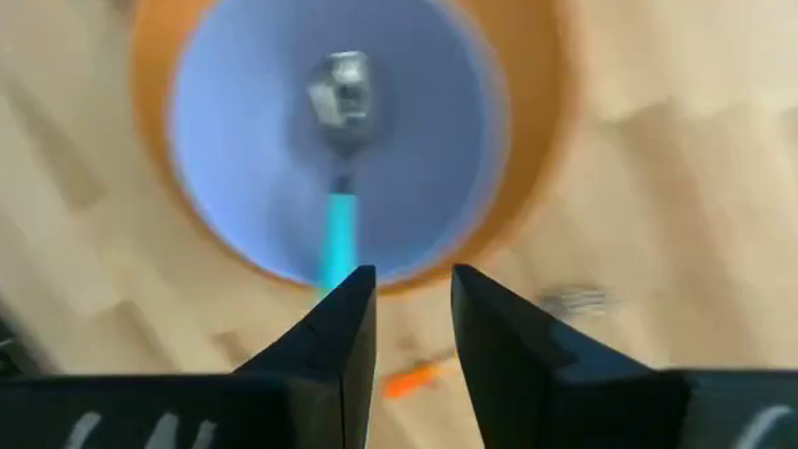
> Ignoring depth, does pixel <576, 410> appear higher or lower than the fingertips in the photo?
lower
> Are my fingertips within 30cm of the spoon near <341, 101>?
yes
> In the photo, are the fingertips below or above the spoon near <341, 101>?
below
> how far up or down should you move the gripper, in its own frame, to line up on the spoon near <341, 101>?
2.6cm up
